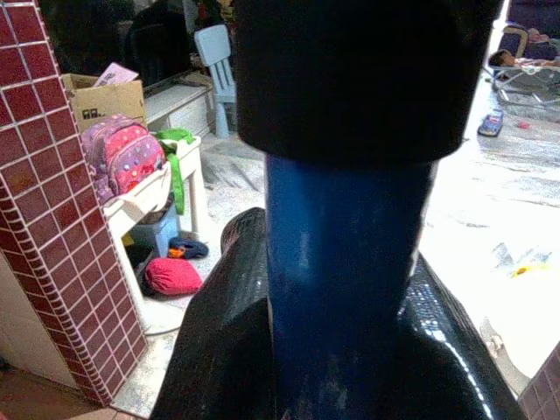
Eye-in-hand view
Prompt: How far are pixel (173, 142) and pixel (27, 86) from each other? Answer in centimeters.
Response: approx. 52.4 cm

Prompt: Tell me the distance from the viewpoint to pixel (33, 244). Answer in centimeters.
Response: approx. 58.1 cm

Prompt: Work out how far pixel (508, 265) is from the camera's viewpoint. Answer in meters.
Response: approx. 1.194 m

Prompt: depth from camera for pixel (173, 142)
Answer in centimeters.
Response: approx. 105.4 cm

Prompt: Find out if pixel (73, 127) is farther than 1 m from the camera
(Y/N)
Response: N

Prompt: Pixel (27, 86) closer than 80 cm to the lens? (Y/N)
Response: Y

